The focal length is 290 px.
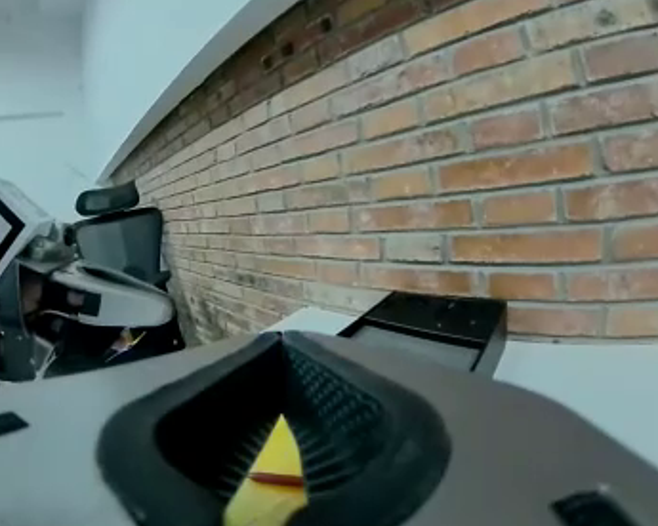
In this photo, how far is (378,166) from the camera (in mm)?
495

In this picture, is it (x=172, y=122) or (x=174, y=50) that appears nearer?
(x=174, y=50)

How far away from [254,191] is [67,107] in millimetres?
2452

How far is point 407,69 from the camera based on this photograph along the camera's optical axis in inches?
15.57

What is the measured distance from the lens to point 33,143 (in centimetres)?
149.5

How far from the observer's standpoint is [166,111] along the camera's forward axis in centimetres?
84.7

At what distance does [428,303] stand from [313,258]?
28.7 cm

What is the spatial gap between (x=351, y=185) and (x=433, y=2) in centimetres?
35.3

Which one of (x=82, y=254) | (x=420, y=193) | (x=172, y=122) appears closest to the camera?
(x=420, y=193)

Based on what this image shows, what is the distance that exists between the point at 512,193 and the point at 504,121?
0.10 m

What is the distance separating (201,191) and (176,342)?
2.150 ft

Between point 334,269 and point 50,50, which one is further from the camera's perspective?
point 50,50

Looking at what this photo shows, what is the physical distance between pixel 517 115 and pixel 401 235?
0.27 m

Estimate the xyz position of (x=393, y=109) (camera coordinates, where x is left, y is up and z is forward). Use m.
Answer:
(-0.116, 0.251, 0.437)

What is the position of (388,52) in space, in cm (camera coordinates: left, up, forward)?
(-11.2, 34.5, 40.0)

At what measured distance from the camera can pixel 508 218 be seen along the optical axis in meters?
0.40

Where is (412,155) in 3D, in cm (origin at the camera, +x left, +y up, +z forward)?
(-14.3, 17.2, 45.0)

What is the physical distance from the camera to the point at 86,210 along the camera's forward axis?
42.66 inches

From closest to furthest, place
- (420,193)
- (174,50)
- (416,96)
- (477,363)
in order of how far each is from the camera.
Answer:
(477,363), (416,96), (420,193), (174,50)

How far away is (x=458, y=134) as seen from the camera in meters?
0.39

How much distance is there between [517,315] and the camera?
1.431 ft

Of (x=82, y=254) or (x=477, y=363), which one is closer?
(x=477, y=363)

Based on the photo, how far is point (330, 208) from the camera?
0.60 metres
